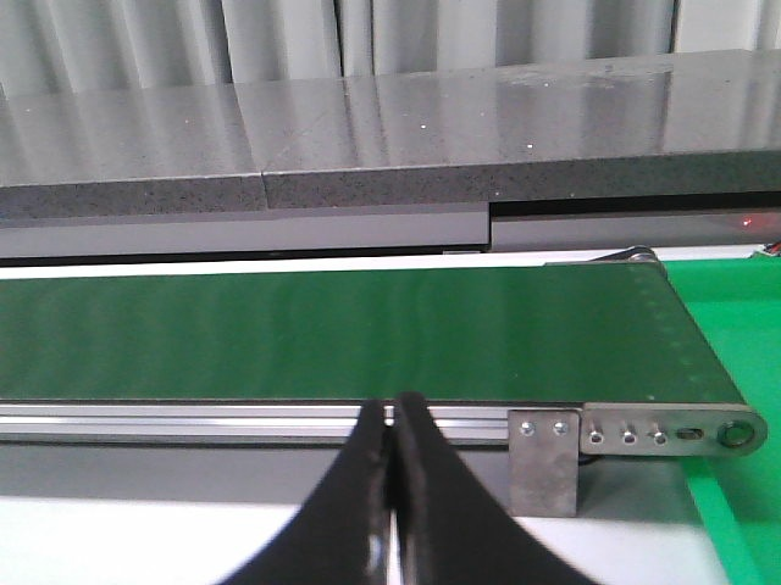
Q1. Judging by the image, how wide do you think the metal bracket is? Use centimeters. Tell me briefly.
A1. Looks like 3.2 cm.

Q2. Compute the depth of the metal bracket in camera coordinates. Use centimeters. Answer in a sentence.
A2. Its depth is about 29.3 cm.

